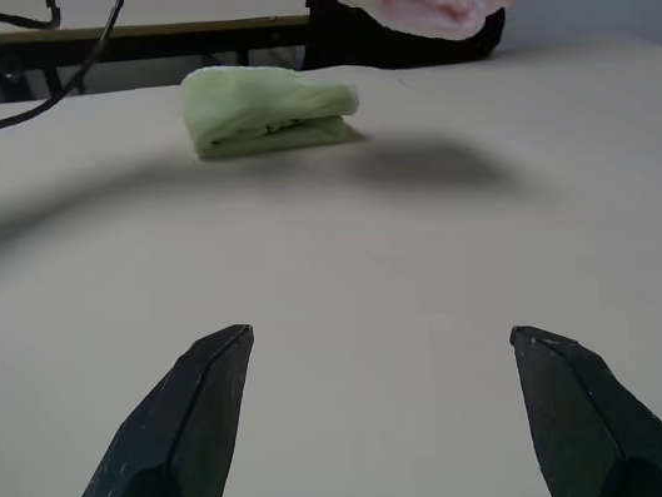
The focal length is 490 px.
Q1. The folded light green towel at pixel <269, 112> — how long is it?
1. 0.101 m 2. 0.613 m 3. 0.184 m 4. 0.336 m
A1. 3

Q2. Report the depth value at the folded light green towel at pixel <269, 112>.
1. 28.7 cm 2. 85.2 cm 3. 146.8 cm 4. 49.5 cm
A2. 4

